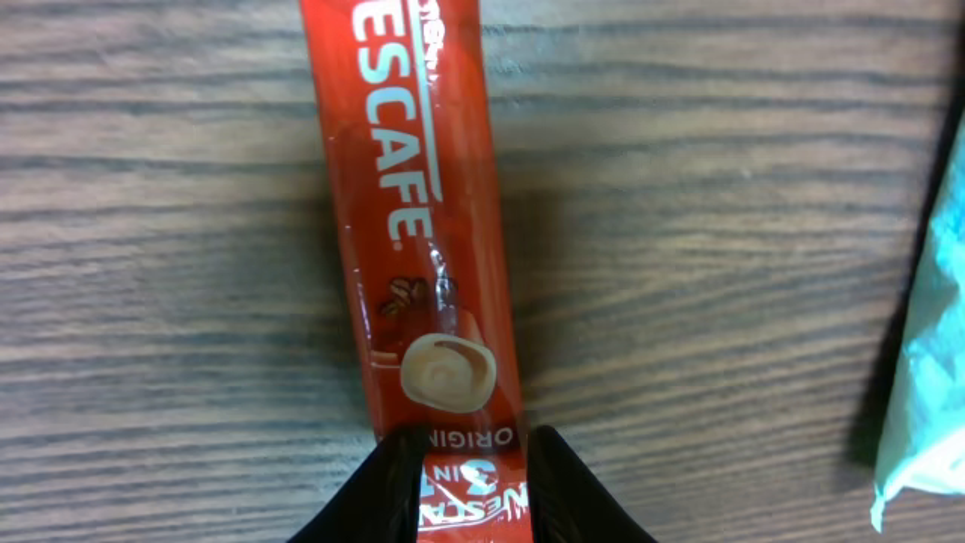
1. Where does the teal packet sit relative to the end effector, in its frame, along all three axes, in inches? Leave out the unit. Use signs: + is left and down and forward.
[-3.5, 0.0, 0.1]
